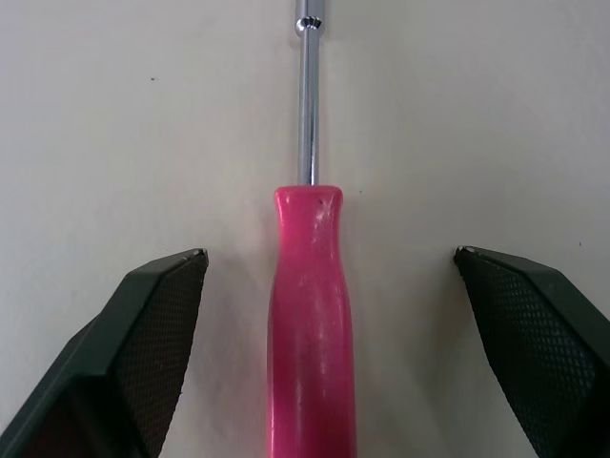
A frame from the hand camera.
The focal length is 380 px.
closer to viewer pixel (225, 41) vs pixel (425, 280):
Pixel (425, 280).
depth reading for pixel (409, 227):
10.4 cm.
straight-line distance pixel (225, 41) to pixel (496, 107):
8.8 cm.
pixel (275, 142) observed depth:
11.2 cm.
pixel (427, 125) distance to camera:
11.1 cm.
